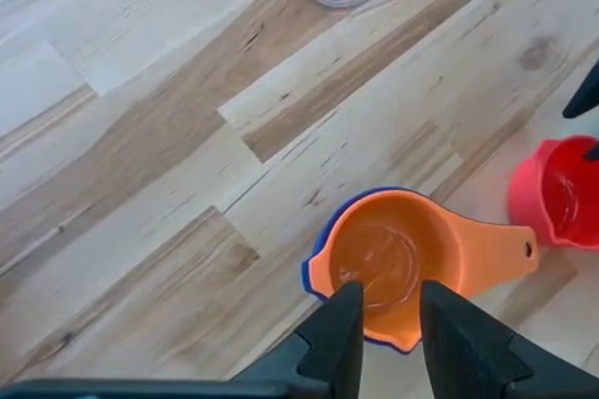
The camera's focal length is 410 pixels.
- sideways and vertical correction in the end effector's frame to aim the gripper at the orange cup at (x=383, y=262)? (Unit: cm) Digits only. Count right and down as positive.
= 0.4, 5.5
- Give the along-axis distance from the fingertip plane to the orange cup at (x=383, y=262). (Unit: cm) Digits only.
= 14.5
